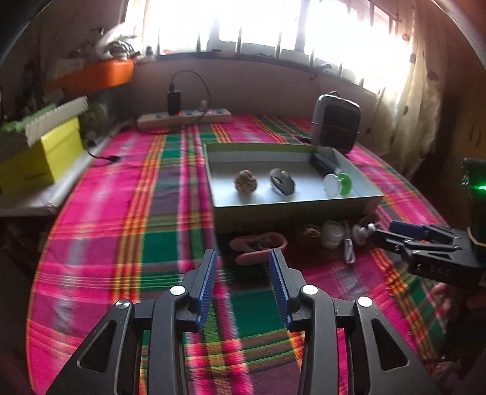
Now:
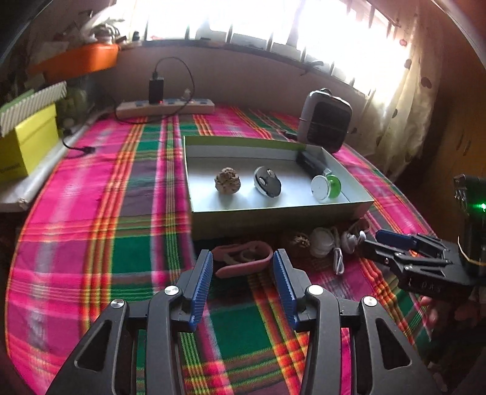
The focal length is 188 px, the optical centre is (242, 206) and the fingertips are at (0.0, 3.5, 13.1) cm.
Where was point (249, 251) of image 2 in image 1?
[265, 241]
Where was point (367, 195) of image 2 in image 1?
[378, 191]
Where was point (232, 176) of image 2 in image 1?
[249, 177]
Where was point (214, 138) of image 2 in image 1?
[232, 144]
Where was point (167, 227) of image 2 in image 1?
[192, 223]
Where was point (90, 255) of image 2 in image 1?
[121, 248]
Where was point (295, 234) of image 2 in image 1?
[306, 226]
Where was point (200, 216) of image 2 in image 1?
[220, 210]
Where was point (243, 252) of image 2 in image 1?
[260, 242]
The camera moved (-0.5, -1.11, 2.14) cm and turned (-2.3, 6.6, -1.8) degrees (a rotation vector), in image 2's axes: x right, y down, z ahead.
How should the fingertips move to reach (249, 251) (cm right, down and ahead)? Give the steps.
In image 1: (265, 241)
Lens distortion: small
Corrected for the turn = (265, 241) rotated by (2.3, -6.6, 1.8) degrees = (242, 233)
Parallax in y = 233 - 251 = -18 px
Pixels from centre = 233 - 206 = 27 px
Depth = (focal length · move down - pixels from centre · move ahead) / parallax = (188 · (-1.11) - 27 · 2.14) / (-18) = (-208.68 - 57.78) / (-18) = -266.46 / (-18) = 14.8 cm
Right of the camera = (x - centre x) · depth / focal length = (249 - 242) · 14.8 / 188 = 0.6 cm
Down from the camera = (y - centre y) · depth / focal length = (251 - 206) · 14.8 / 188 = 3.5 cm
Offset = (right, down, depth) - fingertips = (0.6, 3.5, 14.8) - (0.0, 3.5, 13.1) = (0.6, 0.0, 1.7) cm
Is that point where the fingertips would close? no
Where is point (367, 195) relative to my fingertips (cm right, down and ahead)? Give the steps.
In image 1: (378, 191)
Lens distortion: too large to triangulate
Depth by eye ≈ 22.4 cm
Right of the camera ≈ 17.7 cm
Down from the camera ≈ -1.6 cm
Offset = (right, down, depth) - fingertips = (17.7, -1.6, 22.4) - (0.0, 3.5, 13.1) = (17.7, -5.1, 9.3) cm
Is that point where the fingertips would close? no
